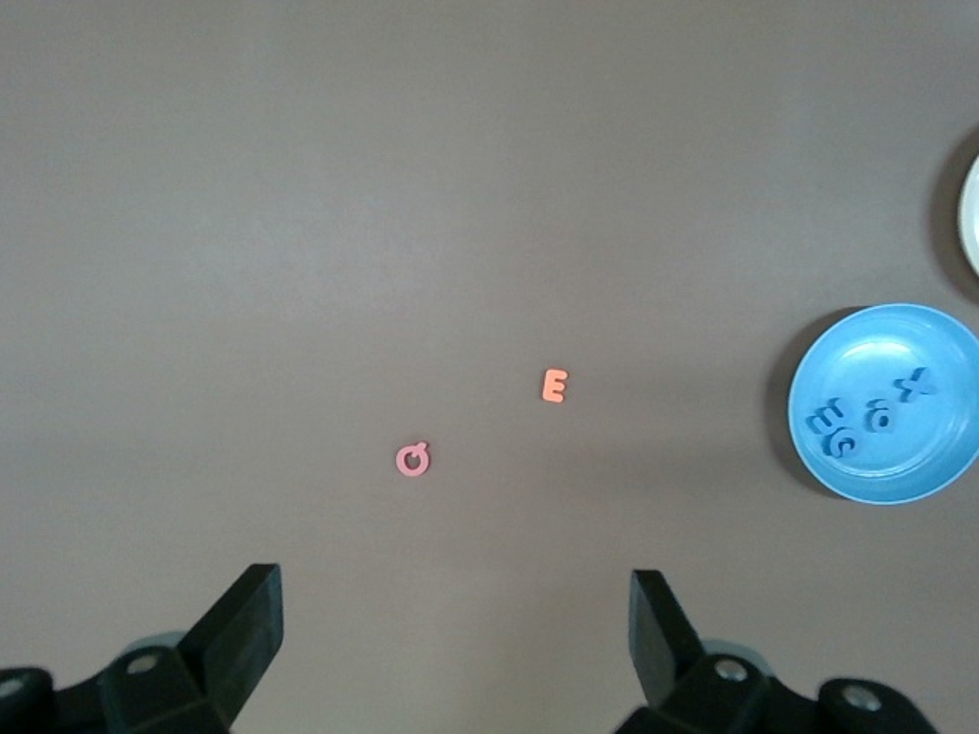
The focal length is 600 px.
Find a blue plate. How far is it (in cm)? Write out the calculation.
Location: (884, 386)
Edge pixels: (883, 306), (883, 503)
Span in pixels = 503 - 306 = 197 px
Real span ≈ 19.4 cm
Distance from the camera = focal length × real span / span in pixels = 600 × 19.4 / 197 = 59.1 cm
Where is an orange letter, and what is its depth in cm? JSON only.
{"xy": [556, 378], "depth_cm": 59.2}
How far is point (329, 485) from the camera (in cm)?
62.0
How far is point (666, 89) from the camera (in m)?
0.564
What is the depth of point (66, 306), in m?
0.605
